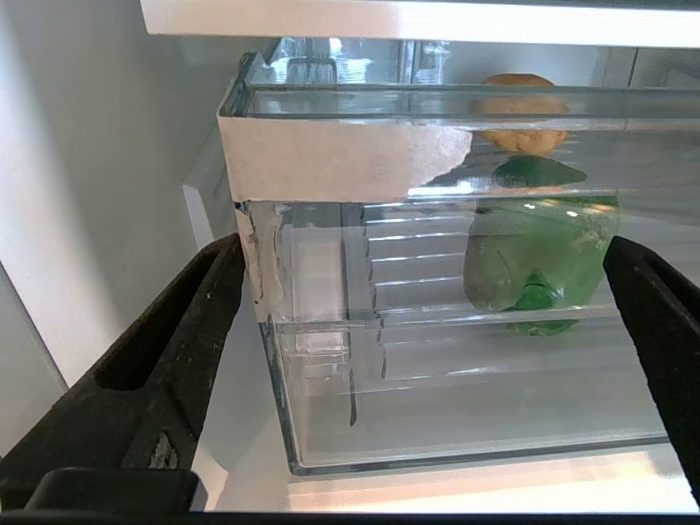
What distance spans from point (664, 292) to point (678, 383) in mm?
19

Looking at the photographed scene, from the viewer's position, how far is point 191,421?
0.091 m

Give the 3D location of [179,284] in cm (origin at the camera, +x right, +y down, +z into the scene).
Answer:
(-3.6, 0.5, 10.4)

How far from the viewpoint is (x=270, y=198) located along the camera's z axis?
0.357 ft

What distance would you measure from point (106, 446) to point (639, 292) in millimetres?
108

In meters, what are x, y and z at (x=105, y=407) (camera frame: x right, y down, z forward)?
(-0.037, 0.022, 0.075)

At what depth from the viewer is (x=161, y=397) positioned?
79 millimetres

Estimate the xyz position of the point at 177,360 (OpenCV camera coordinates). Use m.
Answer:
(-0.030, 0.017, 0.084)

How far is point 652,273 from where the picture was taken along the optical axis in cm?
10.1

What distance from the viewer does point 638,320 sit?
0.102 meters

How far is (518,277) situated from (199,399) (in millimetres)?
126

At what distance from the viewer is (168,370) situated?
8.2 centimetres

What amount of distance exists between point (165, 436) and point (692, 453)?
0.094m

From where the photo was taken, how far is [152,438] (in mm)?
77

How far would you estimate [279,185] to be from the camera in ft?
0.345

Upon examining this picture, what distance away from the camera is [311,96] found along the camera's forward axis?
109 mm
